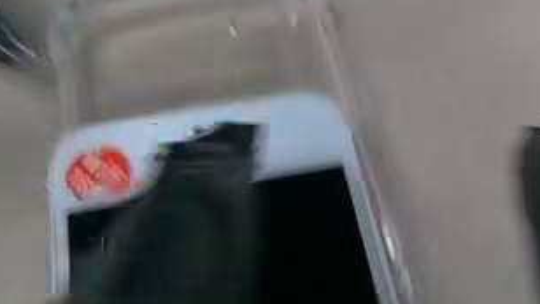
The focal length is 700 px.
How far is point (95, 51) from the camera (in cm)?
15.4
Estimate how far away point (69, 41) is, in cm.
15.5
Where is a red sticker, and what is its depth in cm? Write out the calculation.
Pixel: (102, 167)
Edges: (65, 175), (129, 168)
Size in the image = sqrt((129 - 65)^2 + (175 - 168)^2) = 64 px
True size: about 1.2 cm
Distance from the camera = focal length * true size / size in the image = 700 * 1.2 / 64 = 13.1 cm
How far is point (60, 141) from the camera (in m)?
0.143
